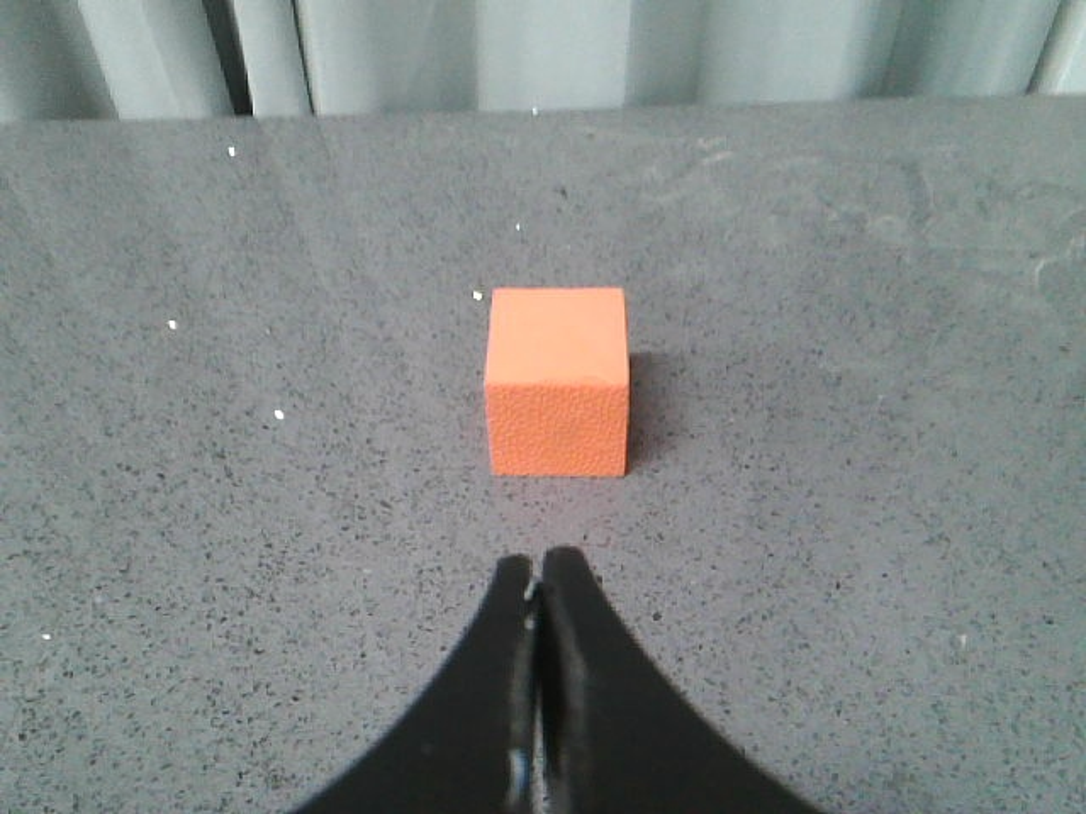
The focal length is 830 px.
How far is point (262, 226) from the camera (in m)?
0.519
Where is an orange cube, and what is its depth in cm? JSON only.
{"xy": [555, 351], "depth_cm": 34.5}
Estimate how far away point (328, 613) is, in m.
0.332
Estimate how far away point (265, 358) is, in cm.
43.5
